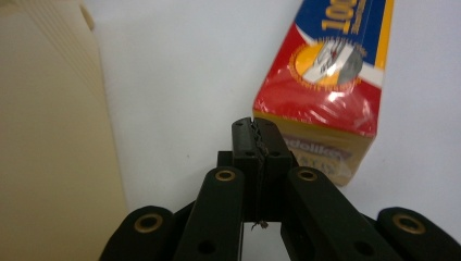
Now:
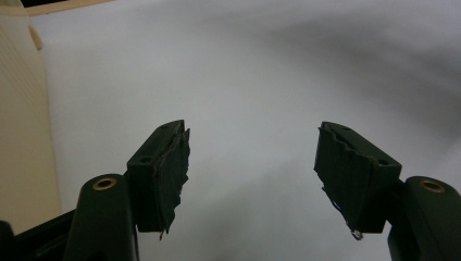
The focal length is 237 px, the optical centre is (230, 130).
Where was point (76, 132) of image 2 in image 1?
[130, 108]
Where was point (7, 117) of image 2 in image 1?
[66, 96]
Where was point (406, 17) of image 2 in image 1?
out of view
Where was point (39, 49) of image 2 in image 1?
[92, 29]
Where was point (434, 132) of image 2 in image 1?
out of view
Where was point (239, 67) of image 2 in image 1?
hidden
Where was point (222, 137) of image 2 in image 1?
hidden
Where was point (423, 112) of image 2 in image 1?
out of view
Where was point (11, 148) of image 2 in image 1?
[72, 126]
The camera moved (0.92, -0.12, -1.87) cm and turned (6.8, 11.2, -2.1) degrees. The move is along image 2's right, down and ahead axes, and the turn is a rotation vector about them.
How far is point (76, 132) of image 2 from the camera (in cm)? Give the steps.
Same point in image 1: (130, 108)
Lens distortion: small
Without the rotation = (130, 108) rotated by (-6.8, -11.2, 2.1) degrees = (71, 130)
Parallax in x = 71 - 76 = -5 px, too small to triangulate
Depth by eye ≈ 19.7 cm
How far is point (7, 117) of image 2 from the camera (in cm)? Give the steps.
Same point in image 1: (66, 96)
Lens distortion: small
Without the rotation = (66, 96) rotated by (-6.8, -11.2, 2.1) degrees = (-10, 113)
Parallax in x = -10 - 7 = -17 px
Pixels from centre = -10 - 230 = -240 px
Depth = (focal length × move right - pixels from centre × move ahead) / parallax = (237 × 0.92 - (-240) × (-1.87)) / (-17) = (218.04 - 448.8) / (-17) = -230.76 / (-17) = 13.6 cm
